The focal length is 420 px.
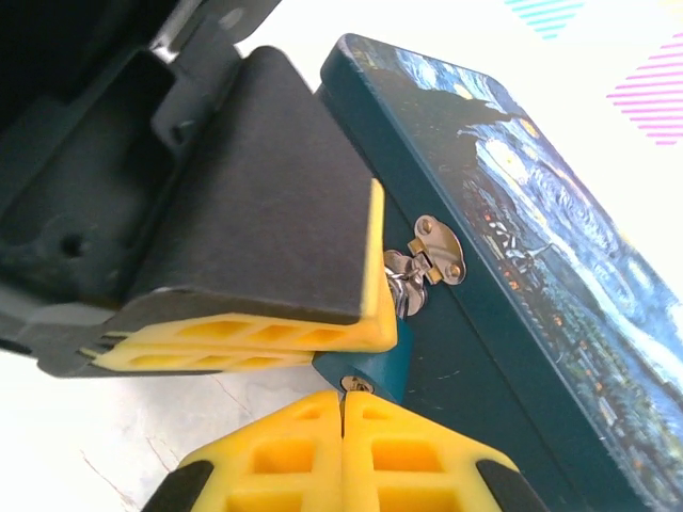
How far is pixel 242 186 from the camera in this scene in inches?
2.41

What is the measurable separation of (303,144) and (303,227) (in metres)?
0.02

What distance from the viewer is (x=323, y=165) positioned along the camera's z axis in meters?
0.08

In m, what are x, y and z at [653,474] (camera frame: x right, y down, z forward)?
(0.081, 0.055, 0.106)

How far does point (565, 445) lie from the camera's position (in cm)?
11.3

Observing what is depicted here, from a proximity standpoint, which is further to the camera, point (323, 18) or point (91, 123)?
point (323, 18)

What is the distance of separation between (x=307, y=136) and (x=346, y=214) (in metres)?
0.02

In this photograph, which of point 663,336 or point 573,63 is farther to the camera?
point 573,63

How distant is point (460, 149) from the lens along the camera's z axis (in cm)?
15.3

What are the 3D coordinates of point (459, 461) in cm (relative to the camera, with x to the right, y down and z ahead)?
(1.9, 3.1, 6.4)

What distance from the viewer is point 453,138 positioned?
0.15 meters

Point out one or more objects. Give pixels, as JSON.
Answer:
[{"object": "keyhole", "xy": [355, 384]}]

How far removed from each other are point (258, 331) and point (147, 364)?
25mm

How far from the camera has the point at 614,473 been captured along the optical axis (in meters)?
0.10

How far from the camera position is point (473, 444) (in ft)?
0.22

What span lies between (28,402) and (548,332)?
0.567 ft

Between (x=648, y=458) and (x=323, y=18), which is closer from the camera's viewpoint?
(x=648, y=458)

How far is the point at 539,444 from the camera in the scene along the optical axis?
0.386 ft
